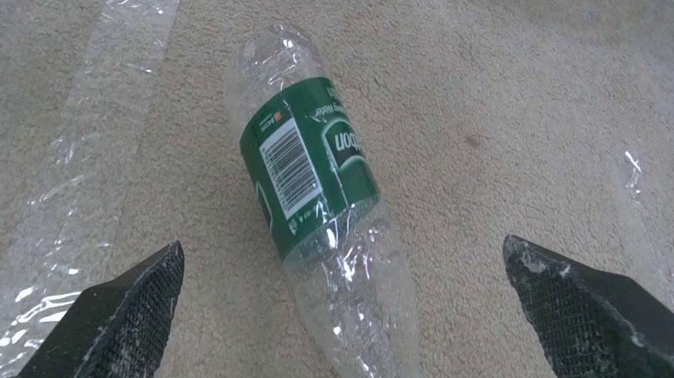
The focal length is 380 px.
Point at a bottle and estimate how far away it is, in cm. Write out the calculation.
Position in the image: (316, 192)
Edges: (284, 267), (393, 226)
Span in pixels = √((393 - 284)² + (267 - 226)²) = 116 px
Physical span ≈ 5.7 cm
Depth = focal length · physical span / span in pixels = 380 · 5.7 / 116 = 18.7 cm
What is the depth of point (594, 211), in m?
0.312
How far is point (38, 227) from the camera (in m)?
0.205
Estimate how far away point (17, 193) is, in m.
0.210
